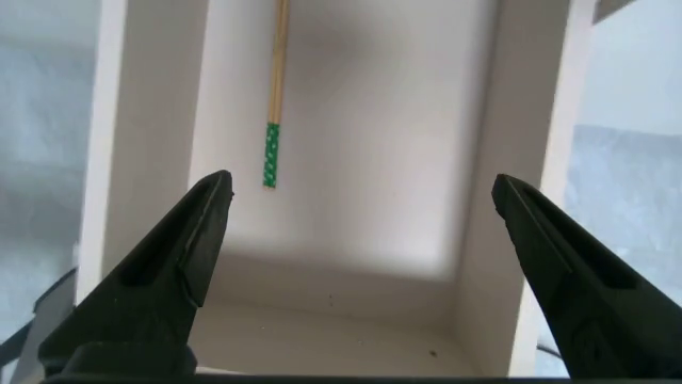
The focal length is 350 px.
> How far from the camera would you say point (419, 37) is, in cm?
About 36.4 centimetres from the camera.
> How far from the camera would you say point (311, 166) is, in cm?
About 39.1 centimetres from the camera.
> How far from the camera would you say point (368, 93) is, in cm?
About 37.9 centimetres from the camera.
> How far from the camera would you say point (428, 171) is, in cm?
About 38.2 centimetres from the camera.
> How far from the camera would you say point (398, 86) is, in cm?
About 37.5 centimetres from the camera.
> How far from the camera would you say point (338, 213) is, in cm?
About 39.3 centimetres from the camera.
